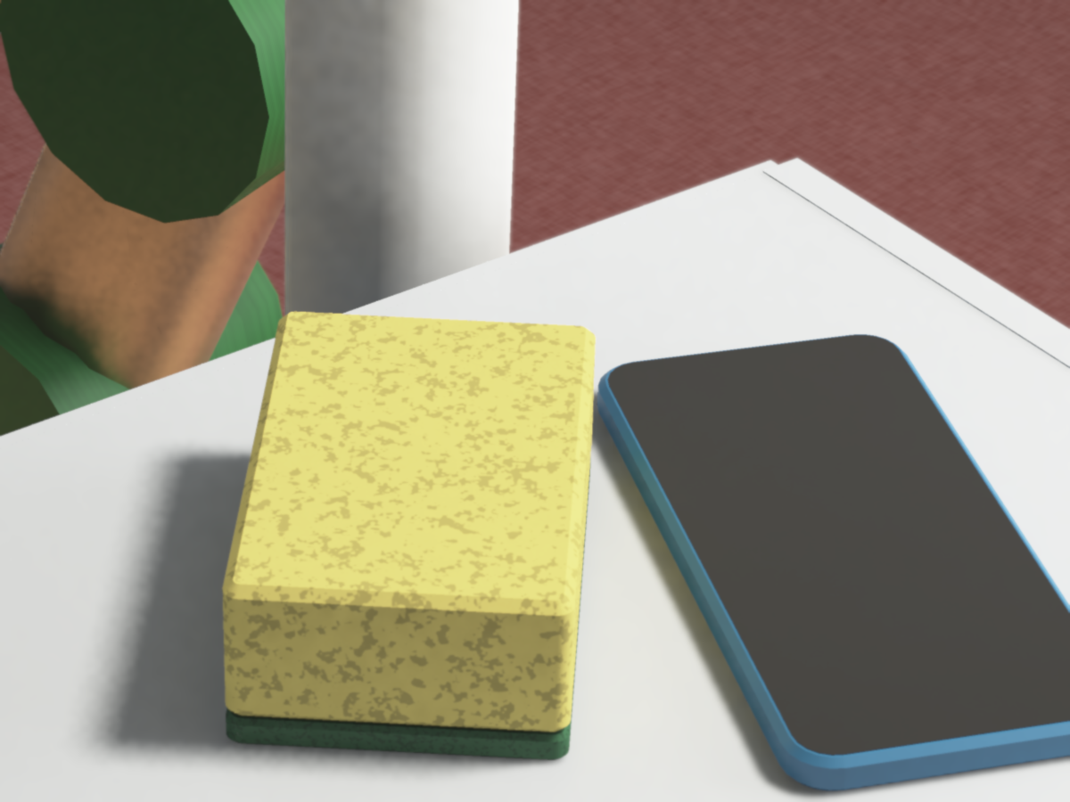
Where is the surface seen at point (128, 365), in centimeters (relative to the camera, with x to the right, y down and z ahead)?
(-12.5, -1.1, 118.5)

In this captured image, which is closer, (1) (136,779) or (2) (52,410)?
(1) (136,779)

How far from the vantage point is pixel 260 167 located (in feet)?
3.535

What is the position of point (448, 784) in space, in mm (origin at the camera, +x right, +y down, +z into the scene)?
(-16, 71, 714)

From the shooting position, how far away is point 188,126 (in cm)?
108.4

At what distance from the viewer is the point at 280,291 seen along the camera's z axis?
310.2cm

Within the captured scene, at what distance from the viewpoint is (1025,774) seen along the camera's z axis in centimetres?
72.1

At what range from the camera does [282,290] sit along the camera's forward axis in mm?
3103

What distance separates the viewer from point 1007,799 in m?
0.715

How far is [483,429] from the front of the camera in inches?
29.52

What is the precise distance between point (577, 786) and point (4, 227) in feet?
8.240

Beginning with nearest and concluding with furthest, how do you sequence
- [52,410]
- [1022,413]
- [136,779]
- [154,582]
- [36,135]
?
[136,779] → [154,582] → [1022,413] → [52,410] → [36,135]

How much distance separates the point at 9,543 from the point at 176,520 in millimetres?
34

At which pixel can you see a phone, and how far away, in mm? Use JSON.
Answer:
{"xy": [848, 559], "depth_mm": 765}

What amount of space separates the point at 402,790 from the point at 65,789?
6.2 centimetres

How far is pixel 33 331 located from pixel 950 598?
491 mm

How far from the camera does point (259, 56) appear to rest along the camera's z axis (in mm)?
1058

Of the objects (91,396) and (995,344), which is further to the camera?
(91,396)
